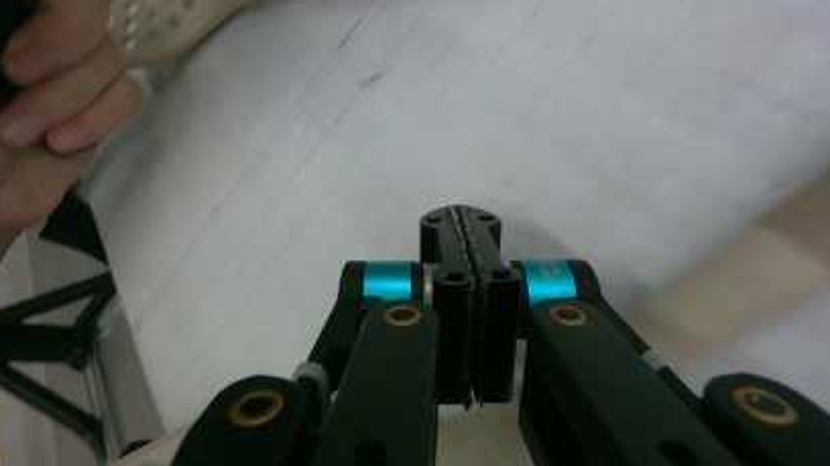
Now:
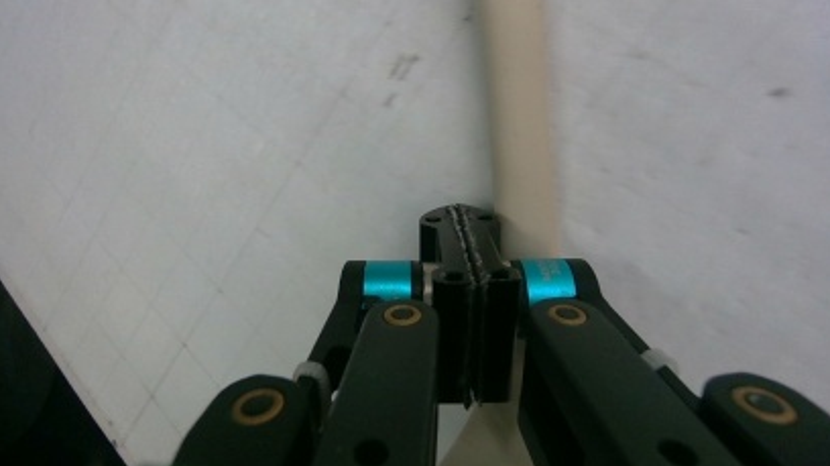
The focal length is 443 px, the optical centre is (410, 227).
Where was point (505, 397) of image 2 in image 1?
on the gripper
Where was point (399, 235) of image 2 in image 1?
moved
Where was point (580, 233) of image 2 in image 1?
moved
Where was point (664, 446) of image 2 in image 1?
on the gripper
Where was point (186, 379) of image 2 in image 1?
out of view
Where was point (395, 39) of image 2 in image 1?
out of view
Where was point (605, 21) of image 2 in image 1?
out of view
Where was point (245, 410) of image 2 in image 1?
on the gripper
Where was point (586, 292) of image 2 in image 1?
on the gripper
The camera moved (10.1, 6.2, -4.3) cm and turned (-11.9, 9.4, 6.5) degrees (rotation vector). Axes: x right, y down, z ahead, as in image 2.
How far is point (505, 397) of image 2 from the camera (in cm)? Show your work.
Match in image 1: it moves with the camera, so can't triangulate
Estimated depth ~ 8.1 cm
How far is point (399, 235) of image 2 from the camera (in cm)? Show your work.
Match in image 1: it moved, so can't triangulate
Estimated depth ~ 11.8 cm
